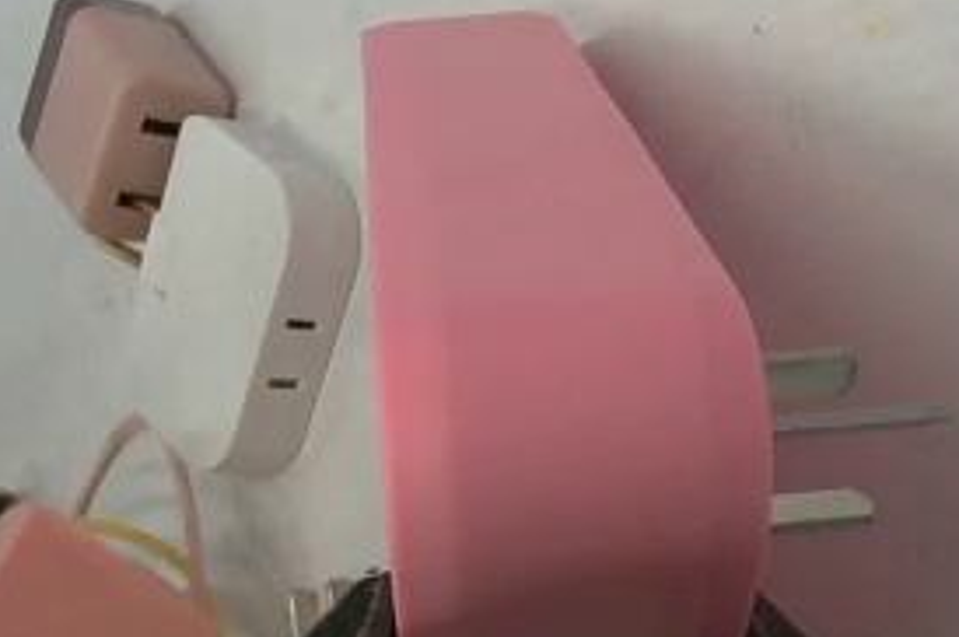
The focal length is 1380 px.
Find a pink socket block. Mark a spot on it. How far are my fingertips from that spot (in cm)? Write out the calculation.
Where the fingertips would meet: pixel (568, 618), depth ≈ 14.9 cm
Pink socket block: pixel (565, 341), depth ≈ 11.0 cm
Forward = object depth - fingertip depth = 11.0 - 14.9 = -3.9 cm
Right of the fingertips ≈ 0.0 cm
Down from the fingertips ≈ -2.7 cm
Distance = √(forward² + right² + down²) = √((-3.9)² + 0.0² + (-2.7)²) = 4.7 cm
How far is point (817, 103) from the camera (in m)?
0.189
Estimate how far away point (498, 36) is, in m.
0.192
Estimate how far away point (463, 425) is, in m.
0.106
